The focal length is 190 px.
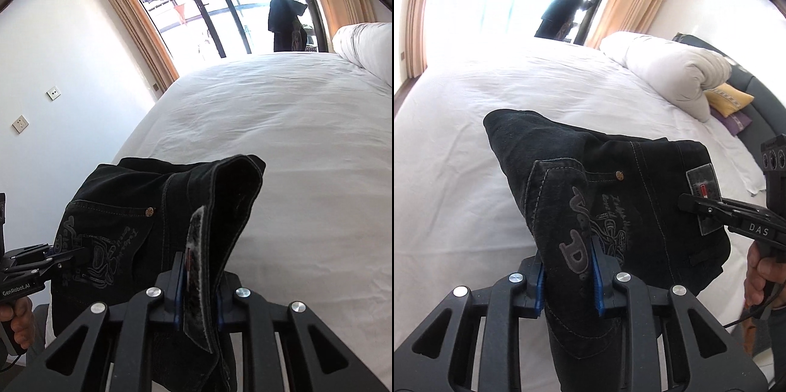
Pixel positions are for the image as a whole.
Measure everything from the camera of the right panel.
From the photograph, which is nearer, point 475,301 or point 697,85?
point 475,301

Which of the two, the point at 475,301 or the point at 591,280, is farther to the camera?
the point at 591,280

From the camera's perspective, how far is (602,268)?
0.09 metres

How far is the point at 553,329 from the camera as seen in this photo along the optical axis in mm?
88

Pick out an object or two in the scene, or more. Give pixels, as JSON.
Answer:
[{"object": "white bed", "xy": [459, 144]}]

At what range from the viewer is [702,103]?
33.81 inches

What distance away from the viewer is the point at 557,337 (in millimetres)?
87

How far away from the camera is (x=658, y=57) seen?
785 mm

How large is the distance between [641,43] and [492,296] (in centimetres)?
135.3

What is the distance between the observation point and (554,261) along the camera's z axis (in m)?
0.10

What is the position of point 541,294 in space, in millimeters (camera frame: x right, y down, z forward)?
(-22, 47, 77)

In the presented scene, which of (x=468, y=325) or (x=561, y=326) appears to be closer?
(x=468, y=325)

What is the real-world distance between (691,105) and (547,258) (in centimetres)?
113.0

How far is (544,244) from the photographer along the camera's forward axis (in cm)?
9.7

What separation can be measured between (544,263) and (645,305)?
5.7 centimetres

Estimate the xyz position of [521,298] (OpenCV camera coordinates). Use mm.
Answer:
(-28, 45, 67)

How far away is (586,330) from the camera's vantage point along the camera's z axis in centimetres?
9.5
